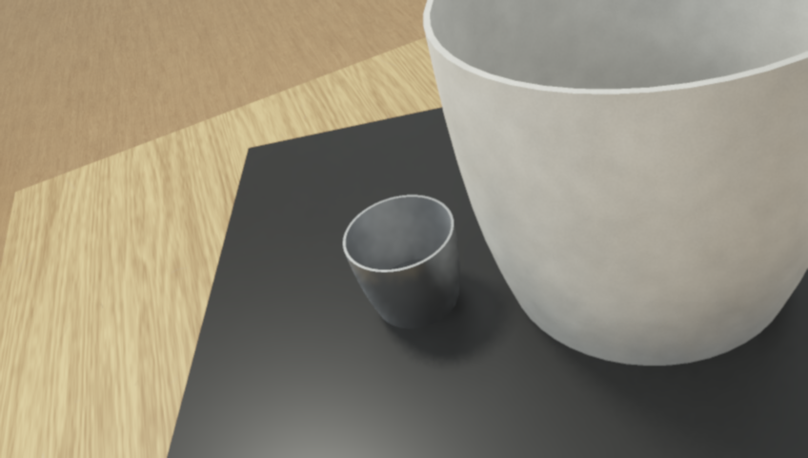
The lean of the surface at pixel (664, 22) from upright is 3 degrees.
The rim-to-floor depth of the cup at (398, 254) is 2.0 inches.
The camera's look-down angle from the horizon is 39 degrees.
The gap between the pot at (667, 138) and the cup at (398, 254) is 0.6 inches.
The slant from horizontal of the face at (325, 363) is 0 degrees.
